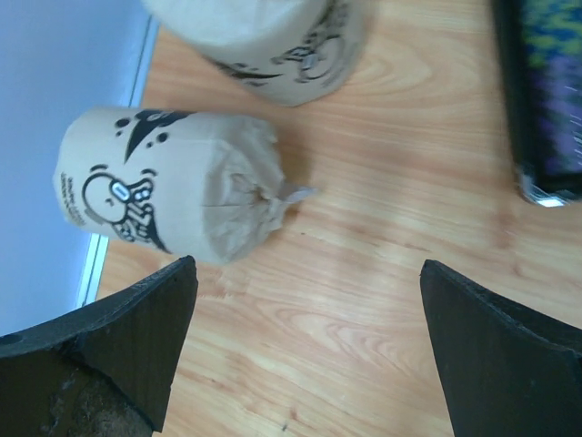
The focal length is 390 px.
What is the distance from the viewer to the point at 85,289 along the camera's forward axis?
0.41 meters

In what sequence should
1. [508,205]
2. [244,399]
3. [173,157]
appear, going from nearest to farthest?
[173,157] < [508,205] < [244,399]

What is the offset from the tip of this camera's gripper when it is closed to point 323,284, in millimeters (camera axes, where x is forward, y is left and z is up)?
(164, -19, -34)

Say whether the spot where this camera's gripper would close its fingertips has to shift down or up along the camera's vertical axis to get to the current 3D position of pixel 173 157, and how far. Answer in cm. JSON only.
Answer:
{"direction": "up", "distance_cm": 5.5}

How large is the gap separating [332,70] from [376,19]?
0.214 ft

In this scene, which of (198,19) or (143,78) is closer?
(198,19)

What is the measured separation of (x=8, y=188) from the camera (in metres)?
0.35

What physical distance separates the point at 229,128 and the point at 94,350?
18.2cm

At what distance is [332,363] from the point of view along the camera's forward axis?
1.021 ft

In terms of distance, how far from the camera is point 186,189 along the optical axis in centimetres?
23.5

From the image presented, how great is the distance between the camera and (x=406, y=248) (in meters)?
0.29

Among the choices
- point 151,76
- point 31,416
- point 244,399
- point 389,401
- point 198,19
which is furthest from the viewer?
point 151,76

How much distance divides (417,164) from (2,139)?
1.096 ft

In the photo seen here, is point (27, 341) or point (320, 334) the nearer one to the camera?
point (27, 341)

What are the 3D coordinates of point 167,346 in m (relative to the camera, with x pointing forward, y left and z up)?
(0.120, 0.037, -0.039)

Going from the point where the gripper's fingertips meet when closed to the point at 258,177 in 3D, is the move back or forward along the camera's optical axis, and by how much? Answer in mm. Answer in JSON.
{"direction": "forward", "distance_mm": 101}

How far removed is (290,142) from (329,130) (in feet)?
0.11

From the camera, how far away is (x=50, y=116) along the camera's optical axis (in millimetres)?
363

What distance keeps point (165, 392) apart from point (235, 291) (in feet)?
0.72

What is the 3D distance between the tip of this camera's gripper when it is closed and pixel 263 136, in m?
0.14

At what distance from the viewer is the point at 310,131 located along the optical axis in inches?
12.39

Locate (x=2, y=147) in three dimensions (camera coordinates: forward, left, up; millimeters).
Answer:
(334, 238, 58)

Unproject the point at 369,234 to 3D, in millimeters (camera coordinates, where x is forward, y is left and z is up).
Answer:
(300, -61, -12)

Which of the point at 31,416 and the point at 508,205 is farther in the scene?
the point at 508,205

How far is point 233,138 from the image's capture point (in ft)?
0.78

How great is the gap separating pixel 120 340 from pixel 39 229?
36.2 cm

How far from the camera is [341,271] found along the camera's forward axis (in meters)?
0.31
